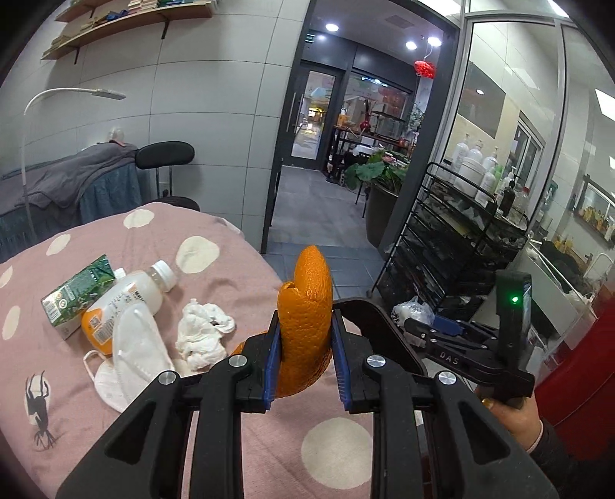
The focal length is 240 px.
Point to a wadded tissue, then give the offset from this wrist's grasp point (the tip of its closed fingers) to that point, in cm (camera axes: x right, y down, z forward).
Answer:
(202,334), offset (-11.0, 4.5, 8.6)

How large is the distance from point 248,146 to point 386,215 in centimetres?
132.1

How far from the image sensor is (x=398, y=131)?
157.29 inches

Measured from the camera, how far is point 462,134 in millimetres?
1175

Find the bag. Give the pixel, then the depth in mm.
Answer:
(413,313), 274 mm

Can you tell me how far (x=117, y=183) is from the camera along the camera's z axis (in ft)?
2.304

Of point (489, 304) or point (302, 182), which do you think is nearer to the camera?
point (489, 304)

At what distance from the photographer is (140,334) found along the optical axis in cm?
17.5

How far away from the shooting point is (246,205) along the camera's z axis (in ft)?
4.331

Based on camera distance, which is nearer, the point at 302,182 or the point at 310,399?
the point at 310,399

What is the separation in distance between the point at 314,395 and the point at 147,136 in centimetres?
138.9

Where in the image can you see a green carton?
[73,296]

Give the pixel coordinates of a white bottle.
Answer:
(127, 303)

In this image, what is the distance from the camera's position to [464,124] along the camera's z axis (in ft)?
3.761

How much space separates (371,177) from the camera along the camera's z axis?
192.2 cm

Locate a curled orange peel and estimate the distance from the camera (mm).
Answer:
(306,307), 100 mm

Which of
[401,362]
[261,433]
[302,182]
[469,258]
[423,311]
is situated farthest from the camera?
[302,182]

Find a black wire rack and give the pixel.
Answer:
(454, 253)

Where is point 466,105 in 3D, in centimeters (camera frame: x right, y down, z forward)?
(104.8, -101.2, 106.2)

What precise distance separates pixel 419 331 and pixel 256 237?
1.327 metres

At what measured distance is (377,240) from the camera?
2.191 m

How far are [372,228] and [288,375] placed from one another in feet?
7.308

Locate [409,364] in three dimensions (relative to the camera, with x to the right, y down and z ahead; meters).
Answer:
(0.229, 0.244, 0.466)
